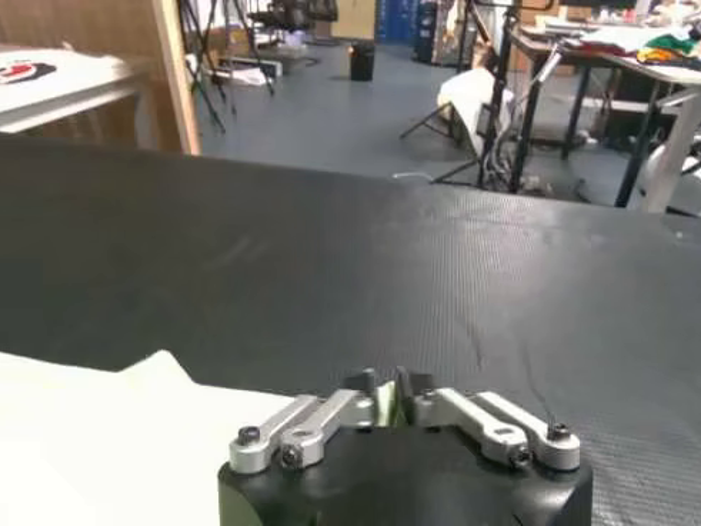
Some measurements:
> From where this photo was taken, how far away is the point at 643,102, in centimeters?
329.8
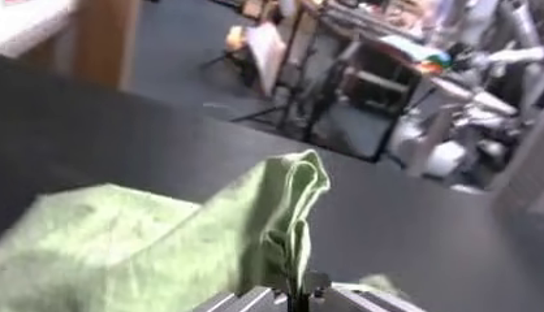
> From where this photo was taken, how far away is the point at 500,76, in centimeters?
268.6
